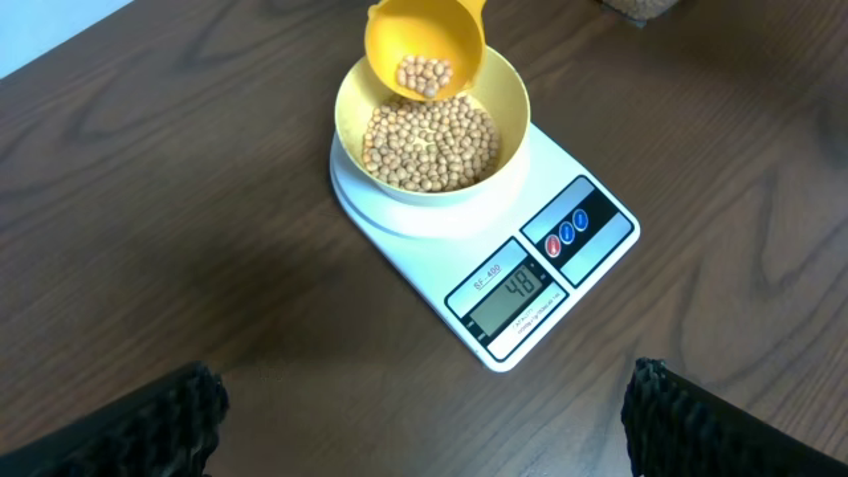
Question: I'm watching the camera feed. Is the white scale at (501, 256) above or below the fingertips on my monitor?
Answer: above

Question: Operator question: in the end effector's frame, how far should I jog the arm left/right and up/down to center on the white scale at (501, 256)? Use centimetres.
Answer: right by 5.1 / down by 6.7

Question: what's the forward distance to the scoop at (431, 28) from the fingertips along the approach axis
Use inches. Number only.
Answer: 7.6

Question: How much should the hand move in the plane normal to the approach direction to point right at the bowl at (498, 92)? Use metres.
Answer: right by 0.049 / up by 0.034

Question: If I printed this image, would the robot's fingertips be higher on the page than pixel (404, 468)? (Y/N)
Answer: Y

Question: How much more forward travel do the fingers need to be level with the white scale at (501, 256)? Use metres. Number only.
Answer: 0.187

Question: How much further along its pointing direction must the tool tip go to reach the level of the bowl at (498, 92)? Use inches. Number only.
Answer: 9.2

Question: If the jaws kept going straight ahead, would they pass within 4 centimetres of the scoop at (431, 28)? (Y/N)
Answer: N

